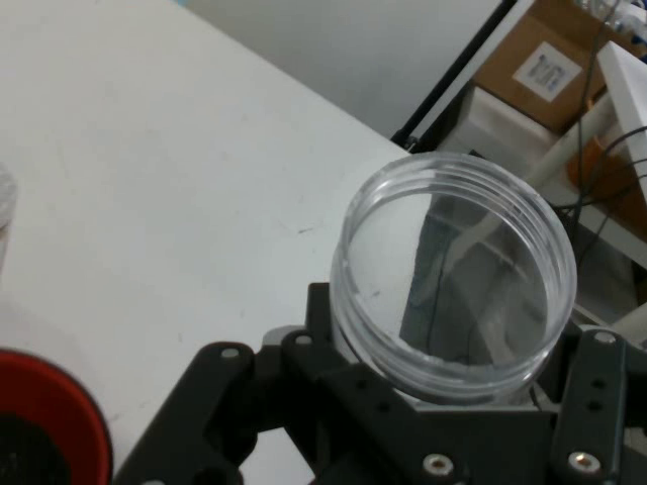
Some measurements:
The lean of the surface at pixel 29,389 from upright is 15 degrees.
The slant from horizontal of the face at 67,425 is 73 degrees.
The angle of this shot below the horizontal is 43 degrees.
